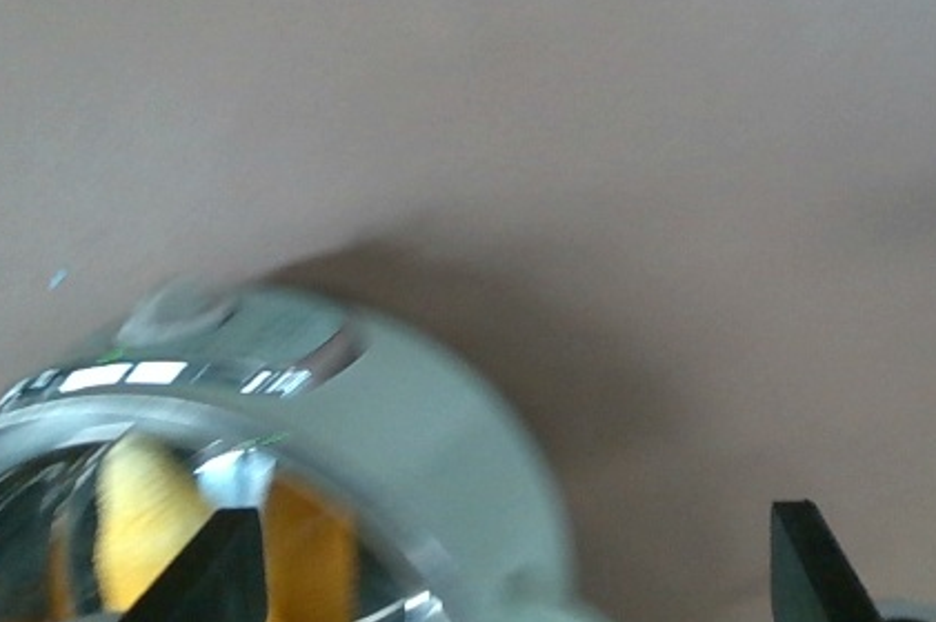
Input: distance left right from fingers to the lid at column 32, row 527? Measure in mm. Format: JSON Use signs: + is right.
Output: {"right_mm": -177}
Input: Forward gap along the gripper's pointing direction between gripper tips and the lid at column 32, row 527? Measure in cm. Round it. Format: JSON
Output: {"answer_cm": 12}
